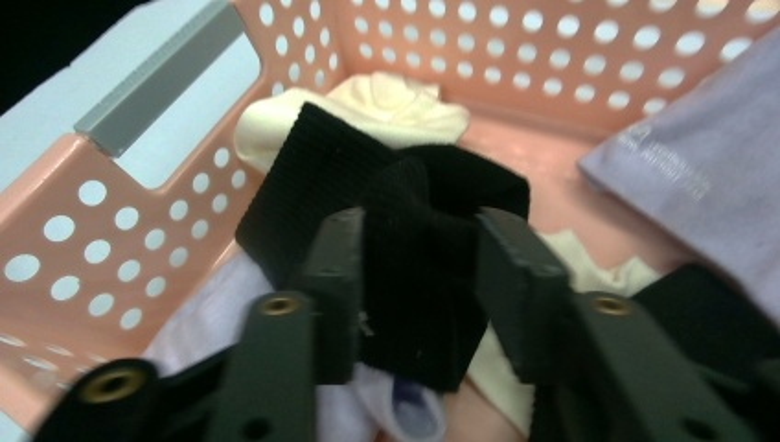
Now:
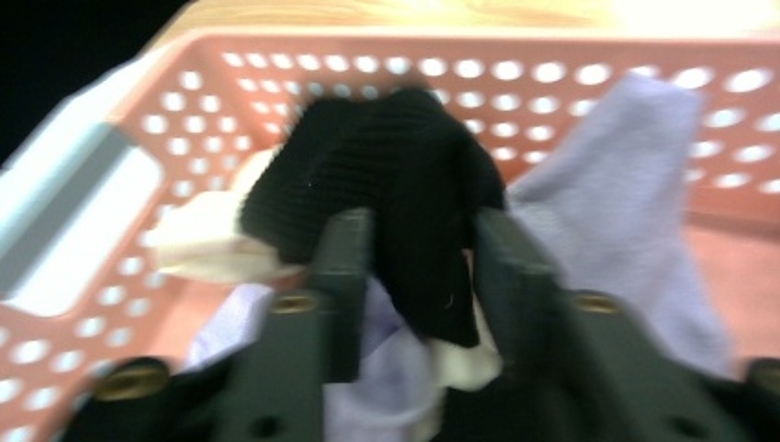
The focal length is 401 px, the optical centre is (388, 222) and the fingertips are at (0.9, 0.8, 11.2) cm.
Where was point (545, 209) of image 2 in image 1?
[671, 151]
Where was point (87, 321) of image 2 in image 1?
[176, 203]
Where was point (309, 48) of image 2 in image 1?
out of view
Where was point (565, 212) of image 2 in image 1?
[695, 156]
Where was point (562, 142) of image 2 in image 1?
[703, 80]
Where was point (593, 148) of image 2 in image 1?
[745, 85]
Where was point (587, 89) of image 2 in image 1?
[749, 26]
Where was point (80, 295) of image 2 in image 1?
[174, 175]
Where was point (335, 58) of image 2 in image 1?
out of view
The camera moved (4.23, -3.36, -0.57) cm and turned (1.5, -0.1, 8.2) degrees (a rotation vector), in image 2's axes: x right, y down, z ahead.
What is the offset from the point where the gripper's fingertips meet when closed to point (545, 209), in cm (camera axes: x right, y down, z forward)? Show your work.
Same point in image 1: (671, 151)
Lens distortion: small
Corrected for the turn = (671, 151) rotated by (-1.5, 0.1, -8.2) degrees = (658, 122)
Parallax in x = 658 - 545 = 113 px
Pixels from centre = 658 - 388 = 270 px
Depth = (focal length × move right - pixels from centre × move ahead) / parallax = (401 × 4.23 - 270 × (-0.57)) / 113 = (1696.23 - (-153.9)) / 113 = 1850.13 / 113 = 16.4 cm
Right of the camera = (x - centre x) × depth / focal length = (545 - 388) × 16.4 / 401 = 6.4 cm
Down from the camera = (y - centre y) × depth / focal length = (209 - 222) × 16.4 / 401 = -0.5 cm
From the fingertips = (right, down, depth) - fingertips = (6.4, -0.5, 16.4) - (0.9, 0.8, 11.2) = (5.5, -1.3, 5.2) cm
Between the fingers? no
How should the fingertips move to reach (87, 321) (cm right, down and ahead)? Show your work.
Same point in image 1: (176, 203)
Lens distortion: small
Corrected for the turn = (176, 203) rotated by (-1.5, 0.1, -8.2) degrees = (177, 244)
Parallax in x = 177 - 87 = 90 px
Pixels from centre = 177 - 388 = -211 px
Depth = (focal length × move right - pixels from centre × move ahead) / parallax = (401 × 4.23 - (-211) × (-0.57)) / 90 = (1696.23 - 120.27) / 90 = 1575.96 / 90 = 17.5 cm
Right of the camera ≈ -13.3 cm
Down from the camera ≈ 4.4 cm
From the fingertips = (right, down, depth) - fingertips = (-13.3, 4.4, 17.5) - (0.9, 0.8, 11.2) = (-14.2, 3.6, 6.3) cm
Between the fingers? no
